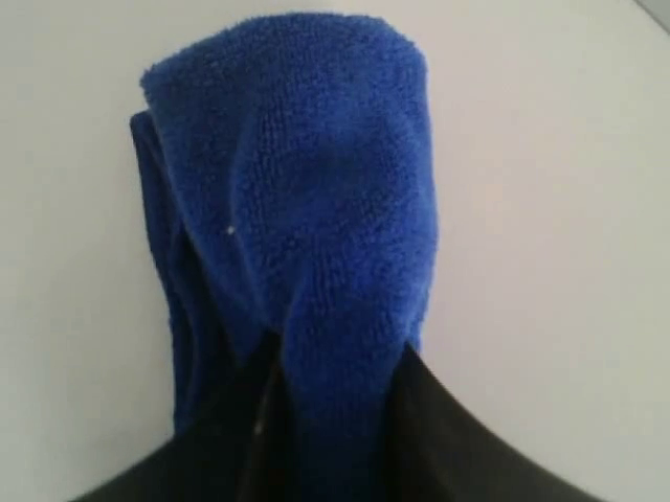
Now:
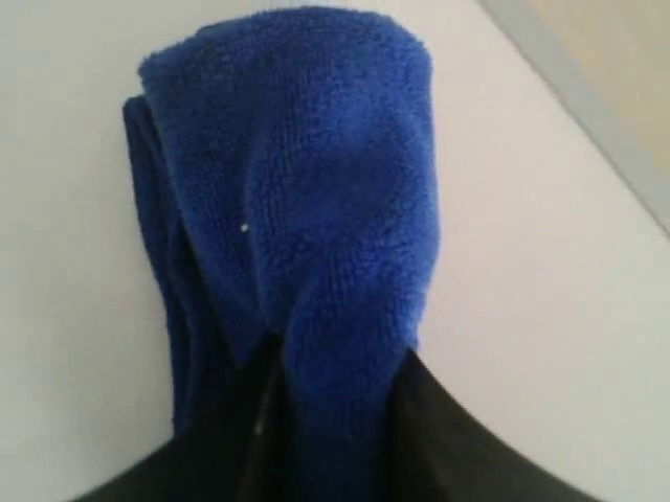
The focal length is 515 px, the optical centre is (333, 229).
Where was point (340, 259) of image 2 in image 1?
moved
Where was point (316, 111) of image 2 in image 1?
moved
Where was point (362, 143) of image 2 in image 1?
moved
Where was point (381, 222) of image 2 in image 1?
moved
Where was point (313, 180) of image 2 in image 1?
moved
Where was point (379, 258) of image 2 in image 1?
moved
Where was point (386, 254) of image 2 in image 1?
moved
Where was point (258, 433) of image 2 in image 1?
on the gripper
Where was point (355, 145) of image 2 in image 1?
moved
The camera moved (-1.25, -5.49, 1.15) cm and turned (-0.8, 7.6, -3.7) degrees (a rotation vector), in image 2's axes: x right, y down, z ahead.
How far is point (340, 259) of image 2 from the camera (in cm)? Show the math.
Same point in image 1: it moved, so can't triangulate
Depth: about 8.8 cm
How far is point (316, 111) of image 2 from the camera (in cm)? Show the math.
Same point in image 1: it moved, so can't triangulate
Depth: about 9.5 cm
